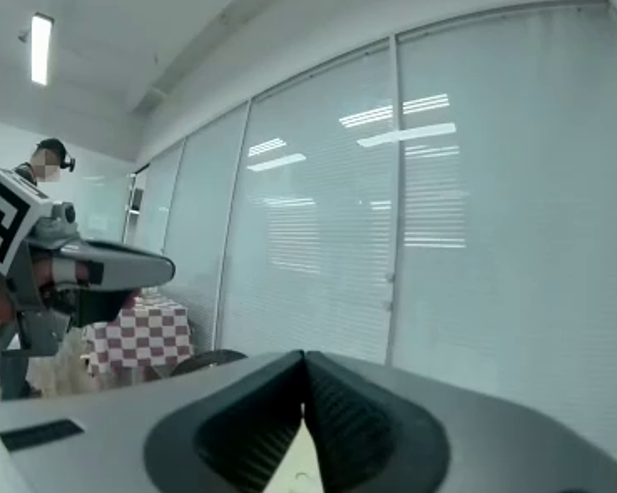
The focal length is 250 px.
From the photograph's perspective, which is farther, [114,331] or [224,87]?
[224,87]

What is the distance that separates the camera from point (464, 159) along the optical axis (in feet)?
2.681

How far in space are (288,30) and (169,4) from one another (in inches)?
56.05

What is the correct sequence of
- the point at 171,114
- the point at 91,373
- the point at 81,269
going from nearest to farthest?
the point at 81,269 < the point at 91,373 < the point at 171,114

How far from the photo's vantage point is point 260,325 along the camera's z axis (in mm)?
1334

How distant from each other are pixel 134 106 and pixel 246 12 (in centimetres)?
254.2

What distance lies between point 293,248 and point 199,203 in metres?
1.069

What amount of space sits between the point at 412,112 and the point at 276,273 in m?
1.001

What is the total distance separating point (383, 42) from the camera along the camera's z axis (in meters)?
1.047

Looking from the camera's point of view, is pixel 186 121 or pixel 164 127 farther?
pixel 164 127

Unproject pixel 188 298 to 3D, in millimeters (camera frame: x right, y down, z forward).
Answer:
(-910, 404, 1809)

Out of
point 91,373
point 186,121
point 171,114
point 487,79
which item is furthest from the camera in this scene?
point 171,114

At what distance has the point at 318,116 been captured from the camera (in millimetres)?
1265

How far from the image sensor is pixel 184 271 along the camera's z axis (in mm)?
1899

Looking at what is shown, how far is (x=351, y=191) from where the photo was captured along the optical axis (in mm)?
1088

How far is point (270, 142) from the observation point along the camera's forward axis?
4.826 feet

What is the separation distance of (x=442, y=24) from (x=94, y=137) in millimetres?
4502

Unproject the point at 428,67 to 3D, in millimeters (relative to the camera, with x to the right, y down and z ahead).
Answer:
(550, -798, 914)

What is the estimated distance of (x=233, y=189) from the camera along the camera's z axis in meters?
1.621

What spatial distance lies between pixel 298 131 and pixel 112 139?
3.659 meters

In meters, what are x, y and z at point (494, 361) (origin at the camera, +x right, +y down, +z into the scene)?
(0.603, 0.389, 0.691)

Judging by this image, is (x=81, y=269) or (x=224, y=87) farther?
(x=224, y=87)

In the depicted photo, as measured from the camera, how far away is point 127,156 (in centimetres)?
335.2
